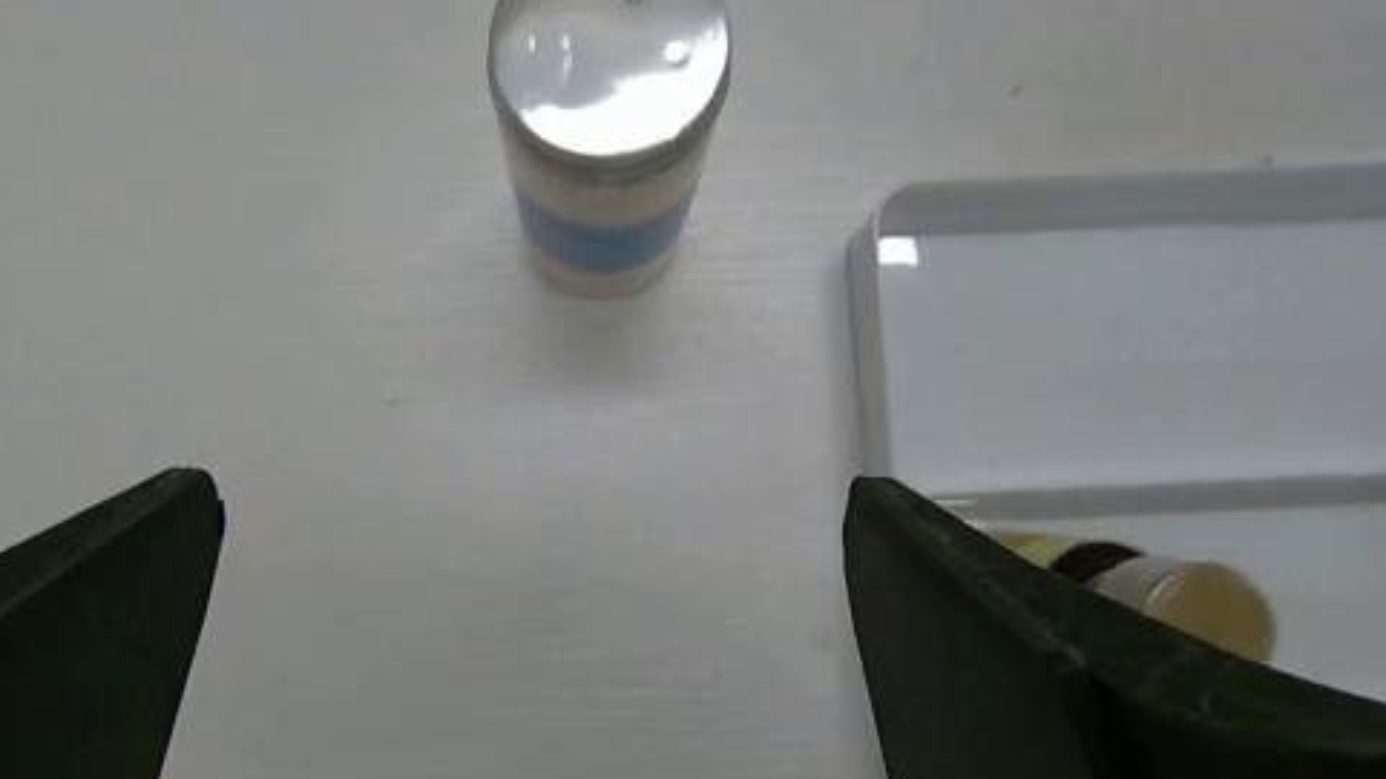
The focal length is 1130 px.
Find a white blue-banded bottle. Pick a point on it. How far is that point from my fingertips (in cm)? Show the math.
Where the fingertips would meet: at (524, 500), depth ≈ 14.9 cm
White blue-banded bottle: at (608, 30), depth ≈ 26.4 cm
Forward = object depth - fingertip depth = 26.4 - 14.9 = 11.5 cm
Right of the fingertips ≈ 1.5 cm
Down from the fingertips ≈ -9.7 cm
Total distance = sqrt(forward^2 + right^2 + down^2) = sqrt(11.5^2 + 1.5^2 + (-9.7)^2) = 15.1 cm
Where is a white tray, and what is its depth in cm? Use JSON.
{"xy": [1240, 369], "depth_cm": 39.2}
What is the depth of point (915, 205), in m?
0.389
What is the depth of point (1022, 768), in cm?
9.1
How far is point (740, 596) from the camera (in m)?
0.389
